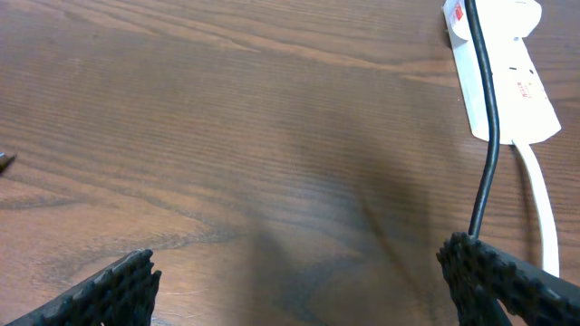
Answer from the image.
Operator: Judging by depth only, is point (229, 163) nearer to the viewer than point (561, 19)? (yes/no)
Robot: Yes
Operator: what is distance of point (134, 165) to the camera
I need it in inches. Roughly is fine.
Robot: 8
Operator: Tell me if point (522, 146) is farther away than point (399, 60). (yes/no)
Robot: No
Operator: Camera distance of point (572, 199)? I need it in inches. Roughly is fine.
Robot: 9
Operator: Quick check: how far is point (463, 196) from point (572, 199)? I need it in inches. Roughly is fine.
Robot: 3
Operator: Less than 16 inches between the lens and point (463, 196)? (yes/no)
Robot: Yes
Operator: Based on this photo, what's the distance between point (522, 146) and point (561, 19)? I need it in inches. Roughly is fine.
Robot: 10
